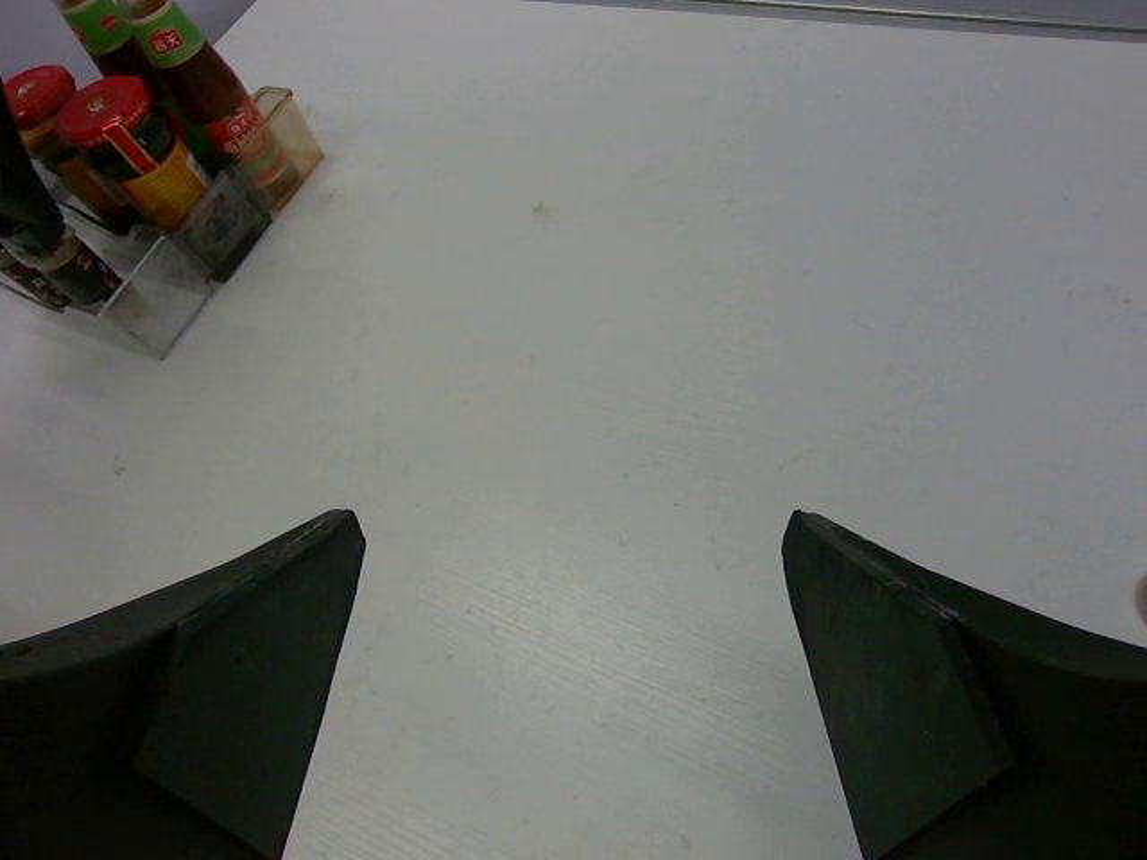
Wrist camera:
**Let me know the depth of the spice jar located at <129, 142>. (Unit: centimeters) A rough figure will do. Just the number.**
47

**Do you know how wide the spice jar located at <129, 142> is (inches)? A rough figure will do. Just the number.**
2

